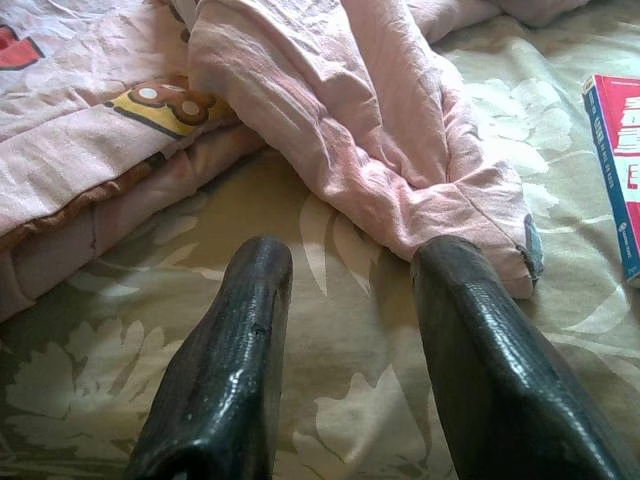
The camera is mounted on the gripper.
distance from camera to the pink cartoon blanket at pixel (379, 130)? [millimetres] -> 217 mm
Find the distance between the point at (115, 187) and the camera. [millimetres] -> 180 mm
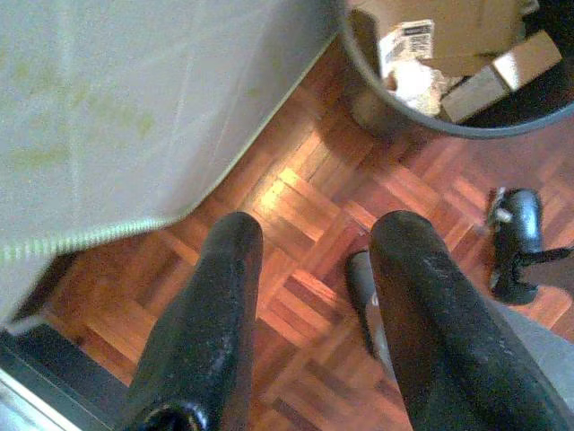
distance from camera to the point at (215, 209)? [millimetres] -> 614 mm
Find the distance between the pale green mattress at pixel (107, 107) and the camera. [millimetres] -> 205 mm
